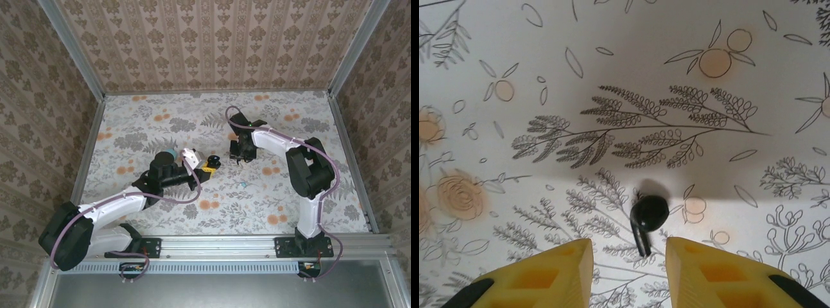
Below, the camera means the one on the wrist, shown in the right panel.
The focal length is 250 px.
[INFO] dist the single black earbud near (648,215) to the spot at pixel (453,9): 12.0cm
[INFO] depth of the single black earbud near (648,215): 10.7cm
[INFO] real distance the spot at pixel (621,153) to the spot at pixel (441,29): 9.5cm
